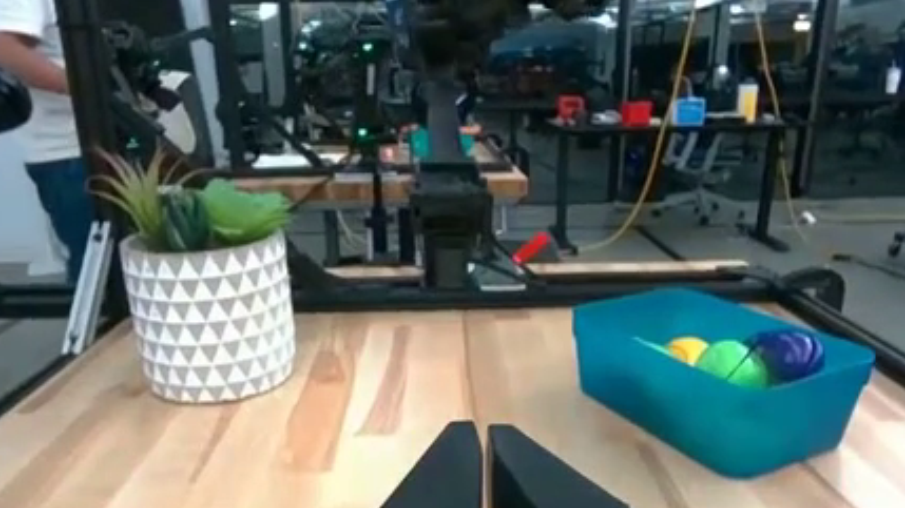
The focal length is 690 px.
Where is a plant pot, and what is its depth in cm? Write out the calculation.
Position in the image: (214, 325)
Endpoints: (133, 320), (291, 316)
Apparent size = √((291 - 133)² + (320 - 316)²) = 158 px
Actual size ≈ 12.2 cm
Depth = focal length × actual size / apparent size = 690 × 12.2 / 158 = 53.3 cm
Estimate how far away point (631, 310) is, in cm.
58.1
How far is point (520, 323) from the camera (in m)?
0.714
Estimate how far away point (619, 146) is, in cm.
493.7
